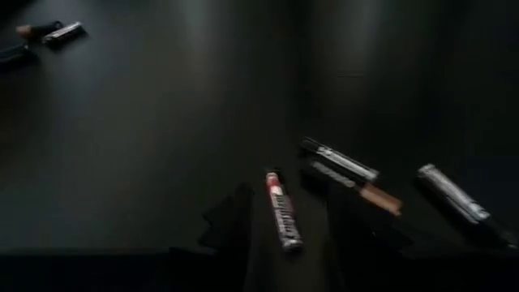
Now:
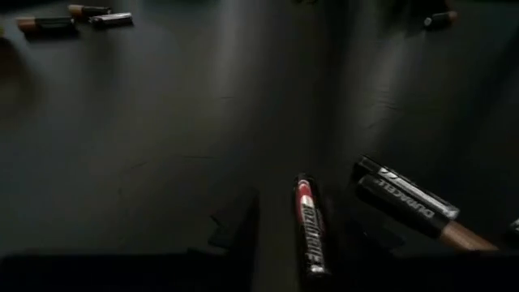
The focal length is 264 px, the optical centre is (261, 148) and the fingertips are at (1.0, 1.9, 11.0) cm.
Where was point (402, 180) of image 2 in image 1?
[336, 155]
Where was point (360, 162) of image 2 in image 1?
[302, 145]
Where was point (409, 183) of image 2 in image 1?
[341, 157]
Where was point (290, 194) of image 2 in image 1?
[263, 185]
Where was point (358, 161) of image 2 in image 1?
[301, 144]
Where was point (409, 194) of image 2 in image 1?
[339, 167]
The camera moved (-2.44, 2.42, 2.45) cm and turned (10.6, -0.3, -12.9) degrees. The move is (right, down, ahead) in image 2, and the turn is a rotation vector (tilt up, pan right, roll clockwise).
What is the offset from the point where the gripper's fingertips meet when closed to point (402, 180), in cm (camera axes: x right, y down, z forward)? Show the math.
In image 1: (336, 155)
Lens distortion: small
With the camera's turn undone = (336, 155) rotated by (-10.6, 0.3, 12.9) degrees = (330, 222)
Shift in x = 330 - 402 = -72 px
Pixels from centre = 330 - 261 = 69 px
Depth = (focal length * move right - pixels from centre * move ahead) / shift = (264 * (-2.44) - 69 * 2.45) / (-72) = (-644.16 - 169.05) / (-72) = -813.21 / (-72) = 11.3 cm
Right of the camera = (x - centre x) * depth / focal length = (402 - 261) * 11.3 / 264 = 6.0 cm
Down from the camera = (y - centre y) * depth / focal length = (180 - 148) * 11.3 / 264 = 1.4 cm
Offset = (right, down, depth) - fingertips = (6.0, 1.4, 11.3) - (1.0, 1.9, 11.0) = (5.0, -0.5, 0.3) cm
Would closing now pinch that exact spot? no
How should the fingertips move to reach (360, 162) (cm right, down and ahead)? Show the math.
In image 1: (302, 145)
Lens distortion: small
With the camera's turn undone = (302, 145) rotated by (-10.6, 0.3, 12.9) degrees = (298, 204)
Shift in x = 298 - 360 = -62 px
Pixels from centre = 298 - 261 = 37 px
Depth = (focal length * move right - pixels from centre * move ahead) / shift = (264 * (-2.44) - 37 * 2.45) / (-62) = (-644.16 - 90.65) / (-62) = -734.81 / (-62) = 11.9 cm
Right of the camera = (x - centre x) * depth / focal length = (360 - 261) * 11.9 / 264 = 4.5 cm
Down from the camera = (y - centre y) * depth / focal length = (162 - 148) * 11.9 / 264 = 0.6 cm
Offset = (right, down, depth) - fingertips = (4.5, 0.6, 11.9) - (1.0, 1.9, 11.0) = (3.5, -1.3, 0.9) cm
Would closing now pinch that exact spot? maybe
